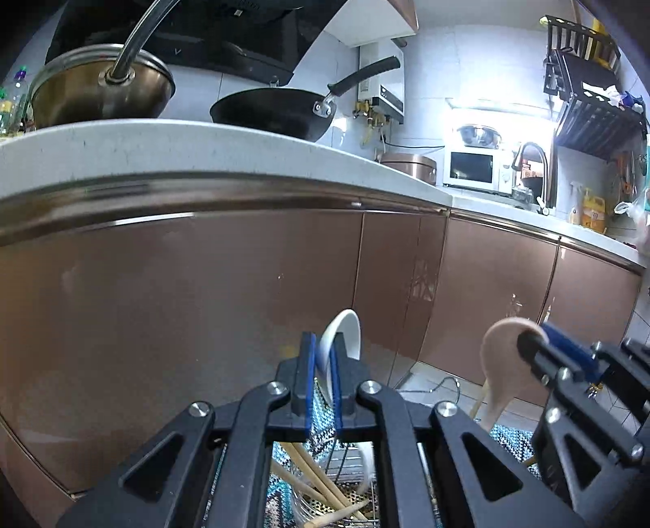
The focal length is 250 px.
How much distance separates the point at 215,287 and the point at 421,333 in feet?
2.88

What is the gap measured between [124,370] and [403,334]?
28.22 inches

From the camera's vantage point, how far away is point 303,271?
32.0cm

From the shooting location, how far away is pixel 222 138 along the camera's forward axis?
183 mm

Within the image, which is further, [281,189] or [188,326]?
[281,189]

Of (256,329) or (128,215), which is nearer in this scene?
(128,215)

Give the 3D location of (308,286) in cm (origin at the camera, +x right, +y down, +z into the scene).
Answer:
(-1.8, 1.7, 33.4)

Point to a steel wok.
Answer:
(102, 89)

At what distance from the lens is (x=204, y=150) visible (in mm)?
175

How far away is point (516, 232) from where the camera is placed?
656 millimetres

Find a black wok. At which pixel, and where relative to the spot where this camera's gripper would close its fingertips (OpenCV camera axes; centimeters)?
[276, 110], offset (-9.3, -37.6, 30.5)

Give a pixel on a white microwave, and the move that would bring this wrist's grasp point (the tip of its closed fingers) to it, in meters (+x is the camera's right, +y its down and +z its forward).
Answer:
(475, 171), offset (0.857, -0.603, 0.978)

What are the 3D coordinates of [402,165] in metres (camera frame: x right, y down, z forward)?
(0.416, -0.555, 1.152)

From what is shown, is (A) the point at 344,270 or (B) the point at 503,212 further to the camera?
(B) the point at 503,212

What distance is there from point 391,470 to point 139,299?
0.21 metres

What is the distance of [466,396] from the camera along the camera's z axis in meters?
0.86

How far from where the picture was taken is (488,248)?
742 millimetres

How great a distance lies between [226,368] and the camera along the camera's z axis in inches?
10.26

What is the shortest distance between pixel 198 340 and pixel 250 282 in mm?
83

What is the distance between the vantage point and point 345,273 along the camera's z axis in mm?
396
